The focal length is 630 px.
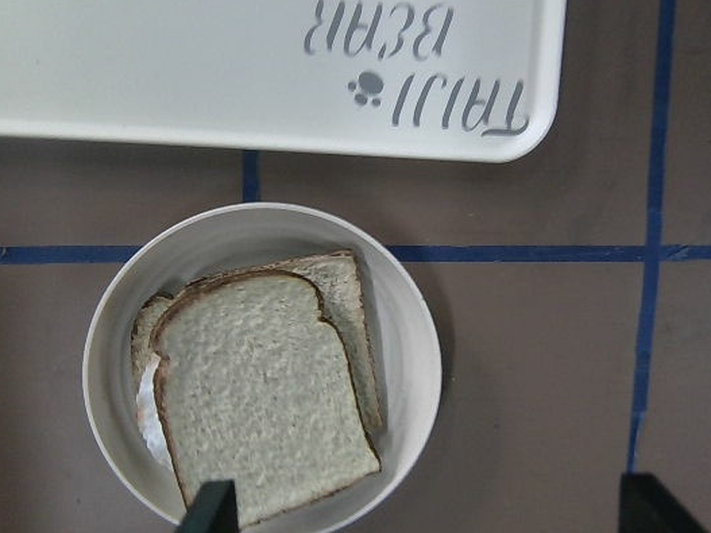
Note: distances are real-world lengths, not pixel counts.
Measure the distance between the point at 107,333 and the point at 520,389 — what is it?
247 millimetres

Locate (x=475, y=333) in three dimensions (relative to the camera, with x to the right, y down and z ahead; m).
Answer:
(0.074, 0.042, 0.385)

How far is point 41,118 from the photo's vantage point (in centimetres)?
35.7

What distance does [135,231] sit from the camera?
0.369m

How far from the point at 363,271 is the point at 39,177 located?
0.630 feet

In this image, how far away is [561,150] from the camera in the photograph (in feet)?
1.223

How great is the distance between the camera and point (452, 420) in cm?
39.2

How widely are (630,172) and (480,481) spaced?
0.702 feet

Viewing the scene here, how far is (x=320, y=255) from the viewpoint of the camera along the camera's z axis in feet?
1.159

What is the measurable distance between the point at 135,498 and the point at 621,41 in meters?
0.403

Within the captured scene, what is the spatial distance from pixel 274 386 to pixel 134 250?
116mm

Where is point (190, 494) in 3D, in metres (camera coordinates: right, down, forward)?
(-0.087, 0.121, 0.335)

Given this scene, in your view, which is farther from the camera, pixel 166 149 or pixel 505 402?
pixel 505 402

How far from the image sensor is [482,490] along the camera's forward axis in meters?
0.398

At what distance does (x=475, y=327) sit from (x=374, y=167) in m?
0.115

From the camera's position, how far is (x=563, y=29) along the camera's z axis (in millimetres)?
363

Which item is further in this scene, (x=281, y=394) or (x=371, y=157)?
(x=371, y=157)

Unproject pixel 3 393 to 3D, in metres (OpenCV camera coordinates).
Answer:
(-0.208, 0.075, 0.377)

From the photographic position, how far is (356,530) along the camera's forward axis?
0.399 meters

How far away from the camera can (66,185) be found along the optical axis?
0.364 metres

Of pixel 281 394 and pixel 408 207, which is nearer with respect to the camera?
pixel 281 394
